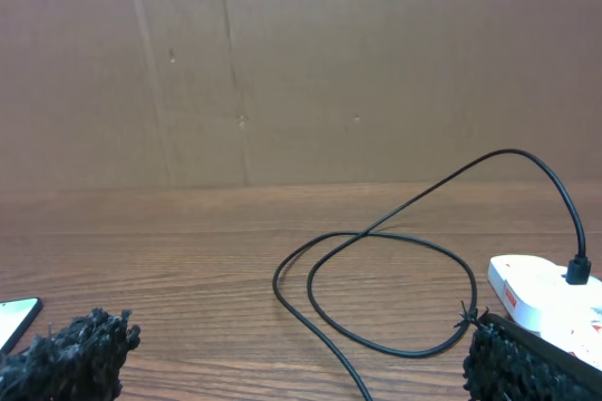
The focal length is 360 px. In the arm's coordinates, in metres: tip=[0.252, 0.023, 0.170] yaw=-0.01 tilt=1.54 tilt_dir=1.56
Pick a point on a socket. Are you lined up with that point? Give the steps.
Socket: at (555, 294)
Going straight down, the gripper lands: below the image
Offset right in the image ≈ 0.197 m
Offset up in the image ≈ 0.160 m
Image right, in the arm's axes = (cos(yaw), sin(yaw)) = (cos(-0.01), sin(-0.01)) = (1.000, -0.010)
Image up, in the arm's axes = (-sin(yaw), cos(yaw)) = (0.010, 1.000)
Move = offset right · image right + offset up · image up = 0.197 · (1.000, -0.010) + 0.160 · (0.010, 1.000) = (0.199, 0.158) m
Target = tip + move = (0.252, 0.023) + (0.199, 0.158) = (0.451, 0.181) m
Distance to move = √(0.199² + 0.158²) = 0.254 m
Lined up (within 0.02 m)? 0.254 ≥ 0.02, so no
